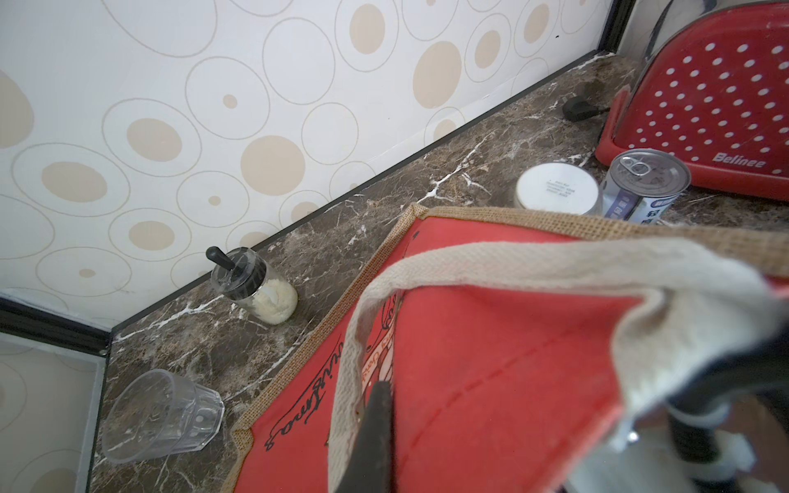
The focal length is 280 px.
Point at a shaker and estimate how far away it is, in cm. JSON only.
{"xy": [245, 279], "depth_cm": 34.0}
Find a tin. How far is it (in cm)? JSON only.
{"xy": [647, 177], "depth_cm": 32.1}
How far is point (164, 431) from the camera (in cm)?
28.9
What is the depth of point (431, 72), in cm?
50.3
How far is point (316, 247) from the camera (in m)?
0.486
